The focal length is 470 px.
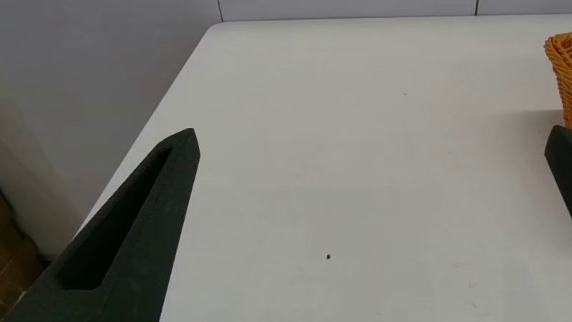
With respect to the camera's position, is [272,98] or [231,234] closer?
[231,234]

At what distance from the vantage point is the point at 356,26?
0.697 m

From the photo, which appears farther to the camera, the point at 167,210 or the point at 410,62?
the point at 410,62

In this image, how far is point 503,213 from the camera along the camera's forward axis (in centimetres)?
37.5

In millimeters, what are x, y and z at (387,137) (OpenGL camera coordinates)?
(107, 24, -476)

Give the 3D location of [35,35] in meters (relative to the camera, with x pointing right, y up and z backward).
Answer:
(-0.430, 0.218, -0.863)

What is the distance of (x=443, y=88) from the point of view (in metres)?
0.536

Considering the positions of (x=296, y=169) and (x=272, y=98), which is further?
(x=272, y=98)

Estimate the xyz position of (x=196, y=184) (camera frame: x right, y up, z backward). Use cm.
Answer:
(-8.3, -2.2, -45.4)

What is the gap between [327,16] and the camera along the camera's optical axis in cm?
73.8

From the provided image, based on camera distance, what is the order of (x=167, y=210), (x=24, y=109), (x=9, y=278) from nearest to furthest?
(x=167, y=210), (x=24, y=109), (x=9, y=278)

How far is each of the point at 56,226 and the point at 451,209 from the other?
1.202 meters

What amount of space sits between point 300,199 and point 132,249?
1.112 feet

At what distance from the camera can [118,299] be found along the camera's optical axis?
0.078 m

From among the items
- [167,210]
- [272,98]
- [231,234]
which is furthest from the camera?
[272,98]

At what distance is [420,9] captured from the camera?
70.4cm

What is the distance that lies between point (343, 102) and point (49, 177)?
0.905 m

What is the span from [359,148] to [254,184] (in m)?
0.112

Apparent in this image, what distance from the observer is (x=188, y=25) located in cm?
79.3

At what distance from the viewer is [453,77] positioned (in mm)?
555

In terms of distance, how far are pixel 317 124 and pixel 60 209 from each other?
3.209 feet

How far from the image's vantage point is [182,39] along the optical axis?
813 millimetres

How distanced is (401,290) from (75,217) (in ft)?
3.545
